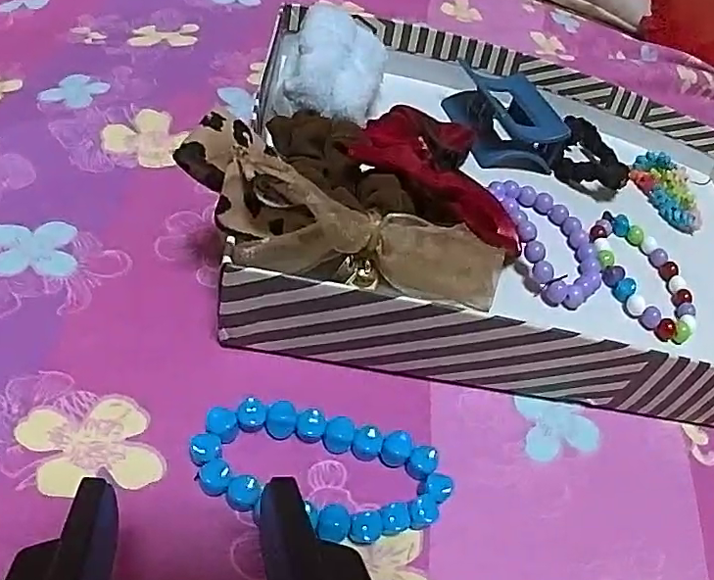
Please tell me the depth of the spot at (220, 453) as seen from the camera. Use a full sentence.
The scene depth at the spot at (220, 453) is 6.6 inches.
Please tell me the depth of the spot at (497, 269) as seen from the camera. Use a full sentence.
The scene depth at the spot at (497, 269) is 9.2 inches.
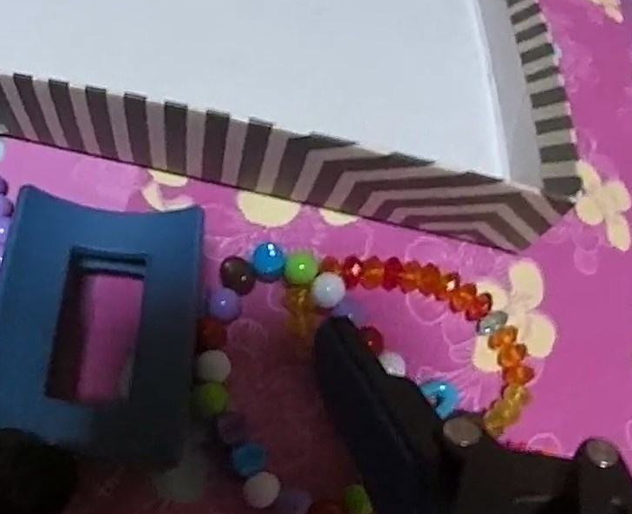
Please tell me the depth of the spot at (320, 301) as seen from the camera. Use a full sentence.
The scene depth at the spot at (320, 301) is 5.7 inches.
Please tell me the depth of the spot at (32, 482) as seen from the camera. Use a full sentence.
The scene depth at the spot at (32, 482) is 3.5 inches.
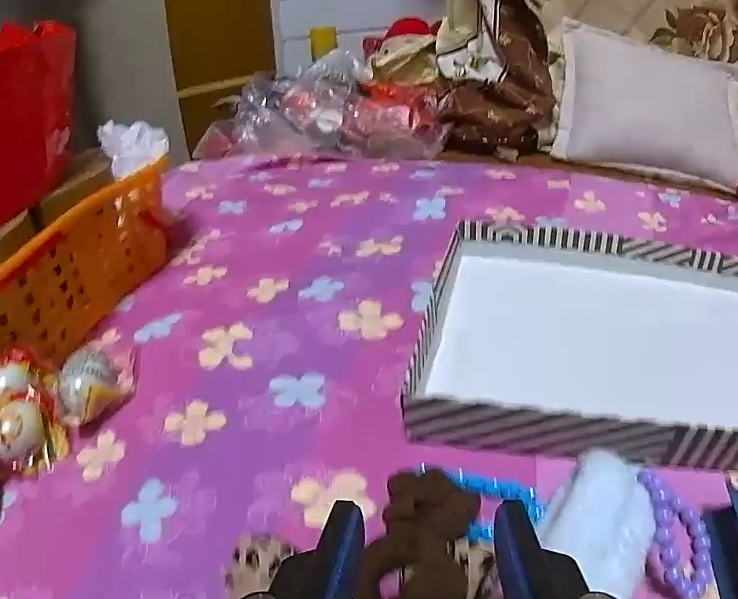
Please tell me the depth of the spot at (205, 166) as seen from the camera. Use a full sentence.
The scene depth at the spot at (205, 166) is 30.8 inches.
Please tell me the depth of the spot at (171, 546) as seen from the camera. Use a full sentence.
The scene depth at the spot at (171, 546) is 8.6 inches.
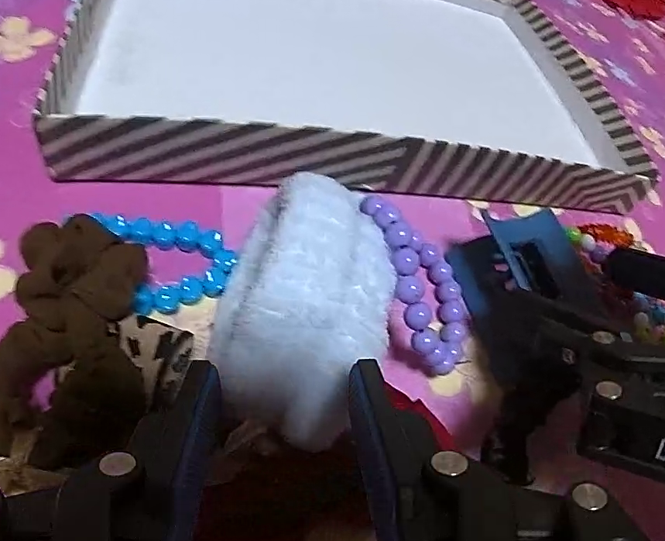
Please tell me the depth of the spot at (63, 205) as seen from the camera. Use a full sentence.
The scene depth at the spot at (63, 205) is 6.7 inches.
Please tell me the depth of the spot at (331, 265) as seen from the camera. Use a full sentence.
The scene depth at the spot at (331, 265) is 5.3 inches.
